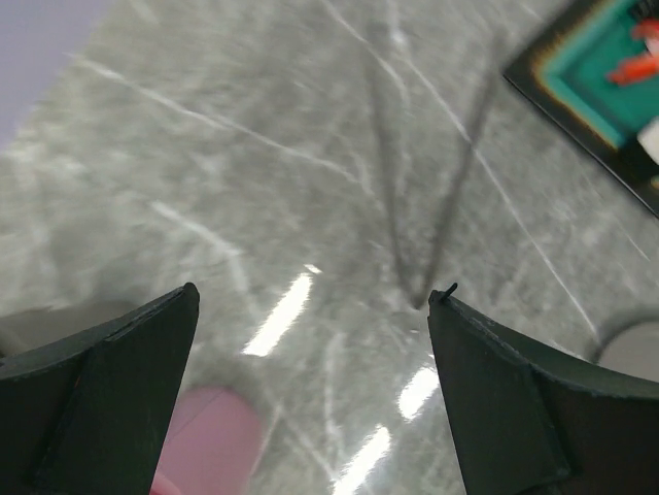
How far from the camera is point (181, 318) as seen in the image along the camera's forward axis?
0.135 meters

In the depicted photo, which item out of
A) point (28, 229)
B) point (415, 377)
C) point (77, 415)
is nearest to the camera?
point (77, 415)

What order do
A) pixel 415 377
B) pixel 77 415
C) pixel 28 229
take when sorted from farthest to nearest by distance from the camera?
pixel 28 229 > pixel 415 377 > pixel 77 415

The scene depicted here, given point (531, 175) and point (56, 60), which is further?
point (56, 60)

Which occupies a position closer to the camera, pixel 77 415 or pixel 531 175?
pixel 77 415

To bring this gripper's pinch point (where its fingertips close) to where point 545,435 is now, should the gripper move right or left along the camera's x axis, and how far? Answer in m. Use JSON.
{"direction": "right", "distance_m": 0.043}

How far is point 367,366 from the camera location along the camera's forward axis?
38.1 centimetres

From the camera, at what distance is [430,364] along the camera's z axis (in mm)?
378

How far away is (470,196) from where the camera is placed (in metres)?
0.382

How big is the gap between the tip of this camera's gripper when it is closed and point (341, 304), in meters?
0.239

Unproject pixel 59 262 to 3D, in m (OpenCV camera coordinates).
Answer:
(-0.272, 0.012, 0.404)

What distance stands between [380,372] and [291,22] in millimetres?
354

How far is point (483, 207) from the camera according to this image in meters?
0.381

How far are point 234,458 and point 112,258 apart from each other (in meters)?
0.231

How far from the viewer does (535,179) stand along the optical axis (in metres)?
0.379

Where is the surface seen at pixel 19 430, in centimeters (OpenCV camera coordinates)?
(-5.1, 3.0, 6.6)

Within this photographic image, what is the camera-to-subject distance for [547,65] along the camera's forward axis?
1.202 ft

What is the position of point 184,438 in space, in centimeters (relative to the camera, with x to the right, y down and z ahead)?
(-10.1, 13.3, 28.2)

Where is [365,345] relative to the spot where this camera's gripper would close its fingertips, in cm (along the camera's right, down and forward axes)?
(4.1, 7.3, 23.3)

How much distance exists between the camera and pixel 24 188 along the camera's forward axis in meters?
0.409

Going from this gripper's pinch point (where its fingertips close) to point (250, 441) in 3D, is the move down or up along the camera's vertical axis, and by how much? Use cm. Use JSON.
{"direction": "down", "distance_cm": 14.2}

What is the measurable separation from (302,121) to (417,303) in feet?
0.684

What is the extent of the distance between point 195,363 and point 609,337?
1.284 feet

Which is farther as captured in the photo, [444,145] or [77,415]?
[444,145]

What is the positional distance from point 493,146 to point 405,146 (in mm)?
84

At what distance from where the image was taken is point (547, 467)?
0.226ft

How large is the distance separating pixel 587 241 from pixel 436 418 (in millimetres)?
218
